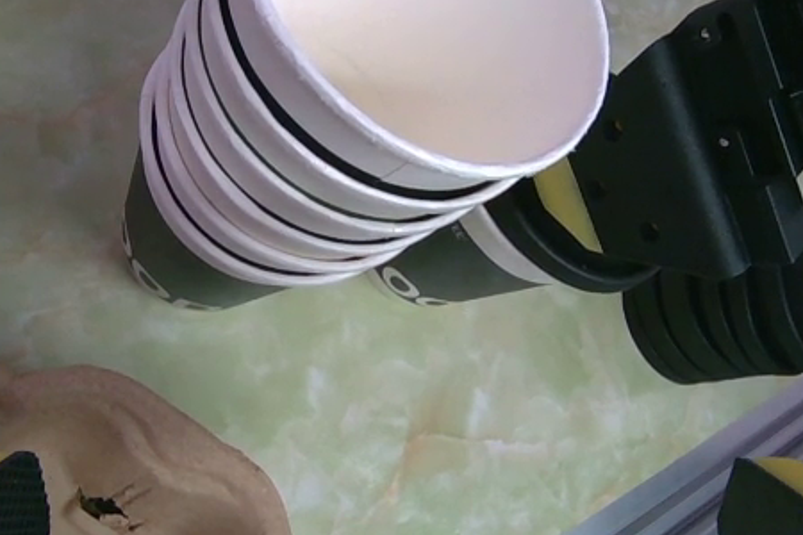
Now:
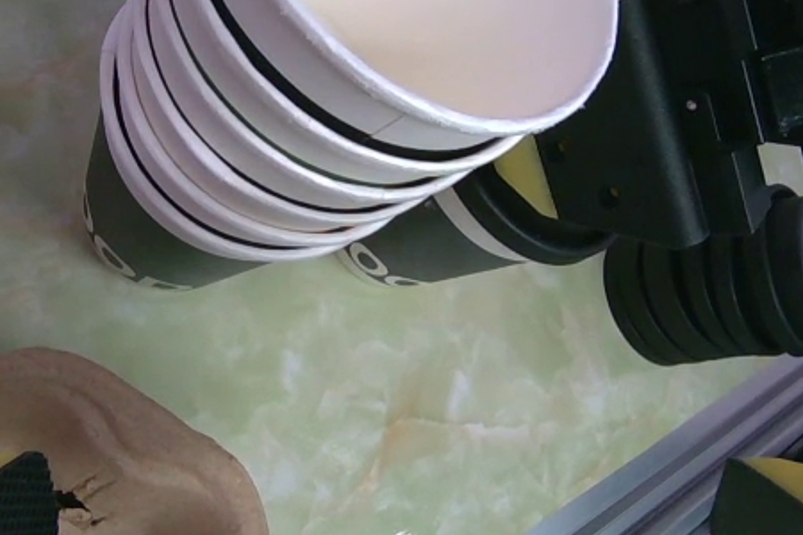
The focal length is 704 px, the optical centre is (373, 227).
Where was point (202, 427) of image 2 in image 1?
[232, 440]
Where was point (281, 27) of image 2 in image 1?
[299, 88]
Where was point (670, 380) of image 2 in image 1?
[689, 399]
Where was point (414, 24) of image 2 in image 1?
[427, 65]
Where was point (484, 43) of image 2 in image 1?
[490, 85]
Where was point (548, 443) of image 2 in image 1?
[567, 459]
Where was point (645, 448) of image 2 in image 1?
[664, 466]
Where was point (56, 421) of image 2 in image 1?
[98, 433]
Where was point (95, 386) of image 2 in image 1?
[134, 400]
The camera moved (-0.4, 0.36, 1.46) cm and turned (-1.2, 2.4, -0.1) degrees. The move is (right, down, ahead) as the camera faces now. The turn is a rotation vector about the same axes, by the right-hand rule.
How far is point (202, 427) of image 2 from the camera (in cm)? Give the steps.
In image 1: (232, 440)
Lens distortion: small
Without the rotation = (232, 440) rotated by (1.2, -2.4, 0.1) degrees = (202, 426)
Parallax in y = 426 - 427 = -1 px, too small to triangulate
Estimated depth ≈ 27.0 cm
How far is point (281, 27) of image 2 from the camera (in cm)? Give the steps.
In image 1: (299, 88)
Lens distortion: small
Without the rotation = (299, 88) rotated by (1.2, -2.4, 0.1) degrees = (269, 72)
Parallax in y = 72 - 27 = 45 px
Pixels from centre = 72 - 227 = -155 px
Depth = (focal length · move down - pixels from centre · move ahead) / parallax = (704 · 0.36 - (-155) · 1.46) / 45 = (253.44 - (-226.3)) / 45 = 479.74 / 45 = 10.7 cm
